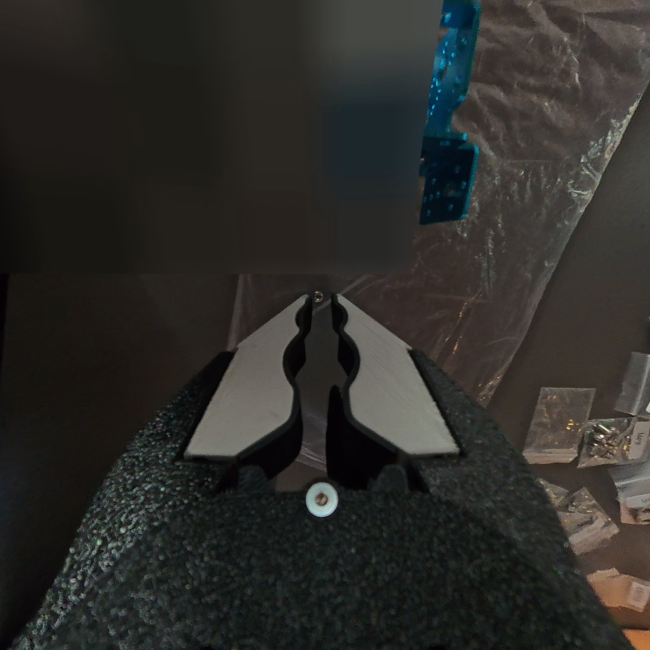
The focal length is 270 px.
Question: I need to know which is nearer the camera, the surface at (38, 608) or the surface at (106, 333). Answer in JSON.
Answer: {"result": "surface at (106, 333)"}

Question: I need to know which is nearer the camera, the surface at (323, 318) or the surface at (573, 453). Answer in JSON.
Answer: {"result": "surface at (323, 318)"}

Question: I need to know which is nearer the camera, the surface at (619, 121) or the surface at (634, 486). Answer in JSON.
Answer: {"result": "surface at (619, 121)"}

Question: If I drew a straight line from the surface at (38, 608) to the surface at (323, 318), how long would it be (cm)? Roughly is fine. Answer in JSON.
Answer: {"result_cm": 33}

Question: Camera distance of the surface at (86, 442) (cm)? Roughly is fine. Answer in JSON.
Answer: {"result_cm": 18}

